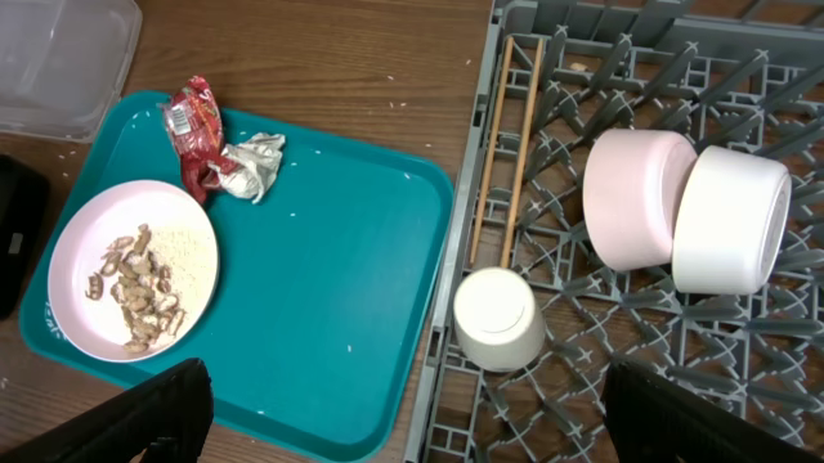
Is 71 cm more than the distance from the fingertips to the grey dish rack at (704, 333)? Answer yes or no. Yes
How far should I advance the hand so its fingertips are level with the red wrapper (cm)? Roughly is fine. 38 cm
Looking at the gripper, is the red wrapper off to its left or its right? Left
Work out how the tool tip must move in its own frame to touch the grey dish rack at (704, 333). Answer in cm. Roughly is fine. Right by 26 cm / down by 16 cm / forward by 22 cm
